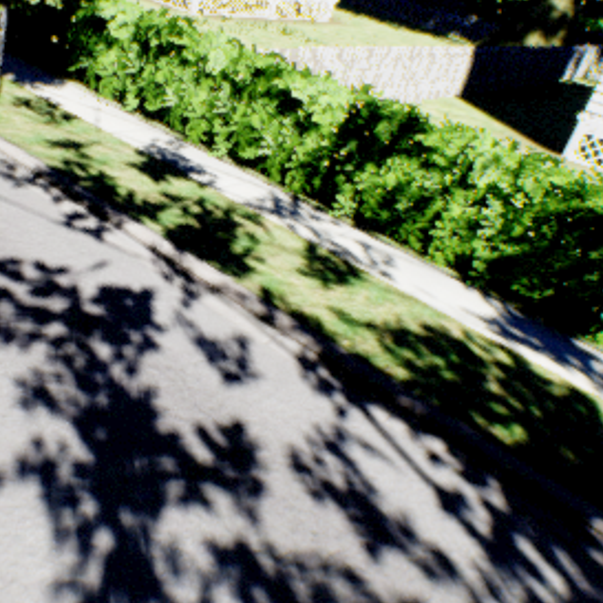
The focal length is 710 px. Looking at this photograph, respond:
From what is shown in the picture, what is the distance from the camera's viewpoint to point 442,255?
430 inches

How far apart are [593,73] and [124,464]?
1521 inches

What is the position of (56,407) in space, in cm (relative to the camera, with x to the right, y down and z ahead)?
(-195, 84, 544)

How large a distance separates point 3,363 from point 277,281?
3.52 m

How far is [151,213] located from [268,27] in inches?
779

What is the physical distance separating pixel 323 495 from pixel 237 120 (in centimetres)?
699

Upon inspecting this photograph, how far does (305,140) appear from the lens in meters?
10.5

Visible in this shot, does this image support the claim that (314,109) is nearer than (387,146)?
Yes

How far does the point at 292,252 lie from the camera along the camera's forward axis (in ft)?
29.9

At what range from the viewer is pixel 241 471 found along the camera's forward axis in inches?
222

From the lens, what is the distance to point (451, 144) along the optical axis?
978 cm

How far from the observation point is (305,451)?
612 centimetres

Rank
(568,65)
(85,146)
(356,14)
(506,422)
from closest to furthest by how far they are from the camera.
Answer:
(506,422)
(85,146)
(568,65)
(356,14)

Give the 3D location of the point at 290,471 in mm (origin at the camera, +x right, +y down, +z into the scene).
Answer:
(-139, 1303, 5840)

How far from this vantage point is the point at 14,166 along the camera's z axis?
8966 millimetres

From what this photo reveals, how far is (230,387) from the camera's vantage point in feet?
21.3

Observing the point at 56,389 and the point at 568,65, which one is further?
the point at 568,65

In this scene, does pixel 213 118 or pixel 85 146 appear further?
pixel 213 118

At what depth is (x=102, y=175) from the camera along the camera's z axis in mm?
9341

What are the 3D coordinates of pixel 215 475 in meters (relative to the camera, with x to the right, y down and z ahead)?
(-0.69, 1.29, 5.48)

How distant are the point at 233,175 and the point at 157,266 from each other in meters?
3.40

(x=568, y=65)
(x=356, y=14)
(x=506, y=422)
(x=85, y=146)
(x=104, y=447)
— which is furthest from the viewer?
(x=356, y=14)

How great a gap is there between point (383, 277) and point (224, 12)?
69.5 feet
